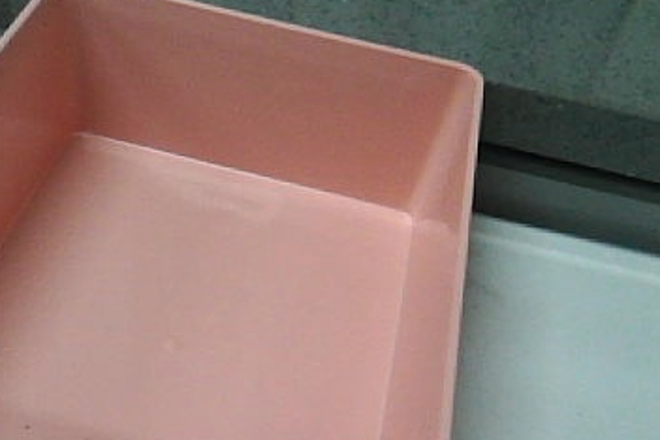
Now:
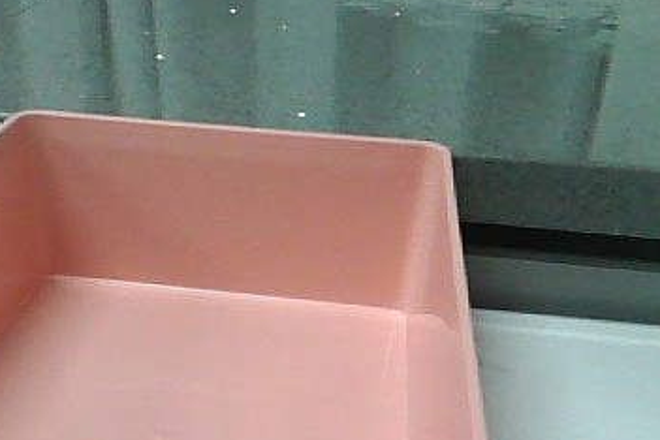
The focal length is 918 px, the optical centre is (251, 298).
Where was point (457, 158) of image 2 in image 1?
[490, 84]
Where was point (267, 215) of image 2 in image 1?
[295, 110]
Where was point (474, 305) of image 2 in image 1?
[480, 214]
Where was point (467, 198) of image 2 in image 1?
[492, 121]
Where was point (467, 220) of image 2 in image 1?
[488, 141]
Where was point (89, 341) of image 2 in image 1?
[111, 221]
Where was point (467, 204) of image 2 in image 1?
[491, 126]
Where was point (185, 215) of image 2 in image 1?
[213, 98]
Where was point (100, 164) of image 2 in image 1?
[134, 38]
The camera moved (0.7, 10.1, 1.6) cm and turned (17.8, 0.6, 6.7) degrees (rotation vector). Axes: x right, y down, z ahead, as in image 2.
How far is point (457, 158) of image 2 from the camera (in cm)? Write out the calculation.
In image 1: (490, 84)
Lens distortion: small
With the camera's turn undone = (490, 84) rotated by (-17.8, -0.6, -6.7) degrees = (464, 348)
Shift in y = 348 − 158 = 190 px
Pixels from centre = 348 − 298 = 50 px
Depth = (focal length × move down − pixels from centre × move ahead) / shift = (918 × 10.1 − 50 × 1.6) / 190 = (9271.8 − 80) / 190 = 9191.8 / 190 = 48.4 cm
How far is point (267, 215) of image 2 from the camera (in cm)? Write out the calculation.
In image 1: (295, 110)
Lens distortion: small
With the camera's turn undone = (295, 110) rotated by (-17.8, -0.6, -6.7) degrees = (279, 394)
Shift in y = 394 − 215 = 179 px
Pixels from centre = 394 − 298 = 96 px
Depth = (focal length × move down − pixels from centre × move ahead) / shift = (918 × 10.1 − 96 × 1.6) / 179 = (9271.8 − 153.6) / 179 = 9118.2 / 179 = 50.9 cm
